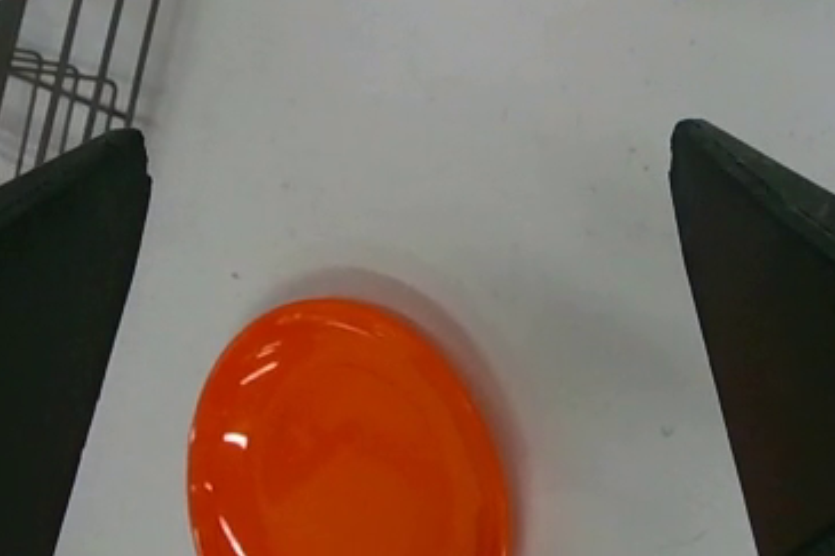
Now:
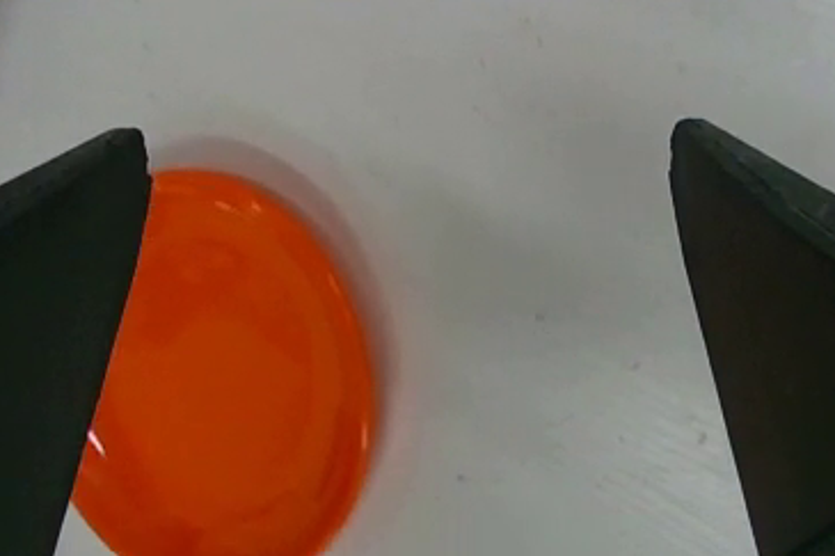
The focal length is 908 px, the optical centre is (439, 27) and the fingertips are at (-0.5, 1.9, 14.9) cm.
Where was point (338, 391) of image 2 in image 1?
[477, 501]
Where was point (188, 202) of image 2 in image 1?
[325, 329]
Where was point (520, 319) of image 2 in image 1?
[646, 432]
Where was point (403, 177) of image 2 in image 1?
[523, 295]
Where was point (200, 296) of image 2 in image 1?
[339, 418]
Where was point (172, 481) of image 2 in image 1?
out of view
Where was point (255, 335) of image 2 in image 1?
[392, 454]
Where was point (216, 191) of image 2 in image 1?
[349, 317]
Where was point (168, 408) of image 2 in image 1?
[313, 530]
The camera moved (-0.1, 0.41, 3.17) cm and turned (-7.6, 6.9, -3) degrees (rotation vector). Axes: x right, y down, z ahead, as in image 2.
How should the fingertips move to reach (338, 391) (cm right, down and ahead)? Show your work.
Match in image 1: (477, 501)
Lens distortion: too large to triangulate
Depth ≈ 30.4 cm
Right of the camera = (x − centre x) × depth / focal length = (338 − 439) × 30.4 / 908 = -3.4 cm
Down from the camera = (y − centre y) × depth / focal length = (391 − 27) × 30.4 / 908 = 12.2 cm
Offset = (right, down, depth) − fingertips = (-3.4, 12.2, 30.4) − (-0.5, 1.9, 14.9) = (-2.9, 10.3, 15.5) cm
Between the fingers? no
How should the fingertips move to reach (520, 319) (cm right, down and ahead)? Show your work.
Match in image 1: (646, 432)
Lens distortion: small, but the point shifts too little to triangulate reliably
Depth ≈ 29.1 cm
Right of the camera = (x − centre x) × depth / focal length = (520 − 439) × 29.1 / 908 = 2.6 cm
Down from the camera = (y − centre y) × depth / focal length = (319 − 27) × 29.1 / 908 = 9.4 cm
Offset = (right, down, depth) − fingertips = (2.6, 9.4, 29.1) − (-0.5, 1.9, 14.9) = (3.1, 7.5, 14.2) cm
Between the fingers? no
